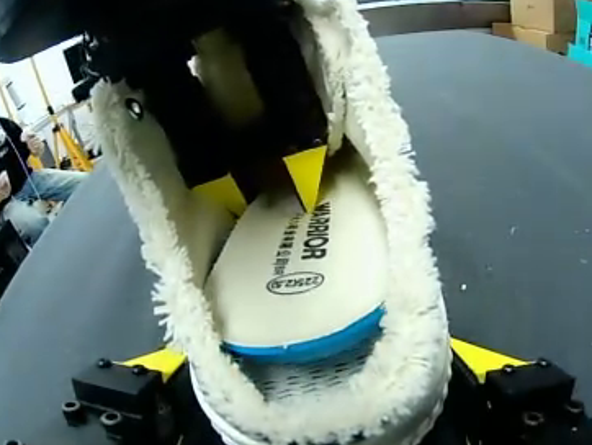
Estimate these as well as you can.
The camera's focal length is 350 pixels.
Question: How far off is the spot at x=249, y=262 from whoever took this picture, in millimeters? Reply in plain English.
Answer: The distance from the camera to the spot at x=249, y=262 is 114 millimeters.

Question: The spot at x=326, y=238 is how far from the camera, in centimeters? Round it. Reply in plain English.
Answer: The spot at x=326, y=238 is at a depth of 11 centimeters.

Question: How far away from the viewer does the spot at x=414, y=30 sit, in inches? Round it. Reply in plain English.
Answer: From where the picture was taken, the spot at x=414, y=30 is about 65 inches away.

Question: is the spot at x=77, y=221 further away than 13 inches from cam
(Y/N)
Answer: N

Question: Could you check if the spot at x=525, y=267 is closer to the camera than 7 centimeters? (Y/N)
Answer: N

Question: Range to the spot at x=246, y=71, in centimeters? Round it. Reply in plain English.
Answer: Seen from the camera, the spot at x=246, y=71 lies at a depth of 12 centimeters.

